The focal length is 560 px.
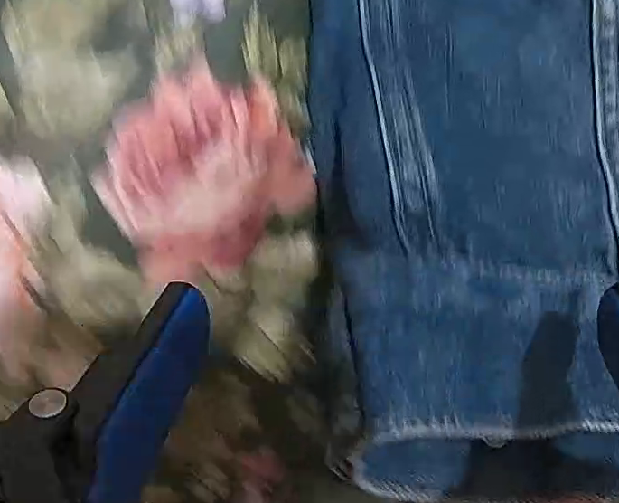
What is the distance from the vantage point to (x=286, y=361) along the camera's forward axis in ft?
0.508

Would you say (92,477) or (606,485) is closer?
(92,477)

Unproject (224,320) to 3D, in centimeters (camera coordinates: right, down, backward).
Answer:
(-2.3, 1.9, -14.9)

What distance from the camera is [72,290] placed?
5.24 inches

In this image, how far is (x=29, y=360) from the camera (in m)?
0.130

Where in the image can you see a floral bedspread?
[41,66]

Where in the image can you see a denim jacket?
(583, 66)

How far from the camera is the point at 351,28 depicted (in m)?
0.153

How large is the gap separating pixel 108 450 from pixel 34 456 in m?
0.012

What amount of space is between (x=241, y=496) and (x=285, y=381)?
39 mm

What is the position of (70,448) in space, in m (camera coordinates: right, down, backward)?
(-0.037, 0.031, -0.076)

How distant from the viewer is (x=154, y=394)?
0.309ft

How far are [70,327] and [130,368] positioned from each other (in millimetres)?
53

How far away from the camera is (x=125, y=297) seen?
0.451 feet

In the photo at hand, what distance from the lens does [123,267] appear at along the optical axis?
137 mm

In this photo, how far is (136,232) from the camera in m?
0.138

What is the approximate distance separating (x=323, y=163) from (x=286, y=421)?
75mm
